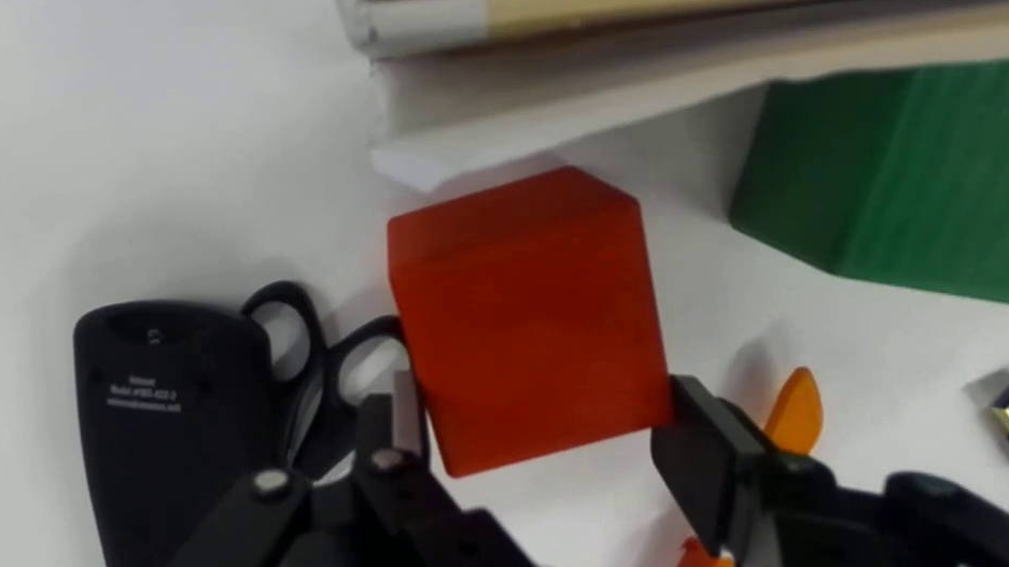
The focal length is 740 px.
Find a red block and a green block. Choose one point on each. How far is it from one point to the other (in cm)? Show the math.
Red block: pixel (538, 340), depth ≈ 15.5 cm
Green block: pixel (957, 179), depth ≈ 13.6 cm
Gap across the image ≈ 8.0 cm
Depth gap = 15.5 − 13.6 = 1.9 cm
Total distance = √(gap across the image² + depth gap²) = √(8.0² + 1.9²) = 8.2 cm
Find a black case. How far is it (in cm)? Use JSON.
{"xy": [171, 415], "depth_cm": 17.3}
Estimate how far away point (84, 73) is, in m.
0.18
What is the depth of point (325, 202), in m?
0.19
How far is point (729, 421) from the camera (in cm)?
14.3
